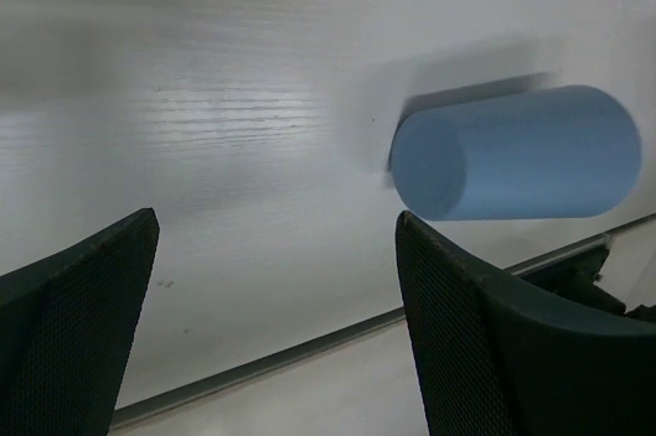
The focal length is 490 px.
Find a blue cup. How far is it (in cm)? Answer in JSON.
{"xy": [556, 152], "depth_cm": 25.8}
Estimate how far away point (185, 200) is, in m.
0.226
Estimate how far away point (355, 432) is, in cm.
42.9
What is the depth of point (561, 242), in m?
0.506
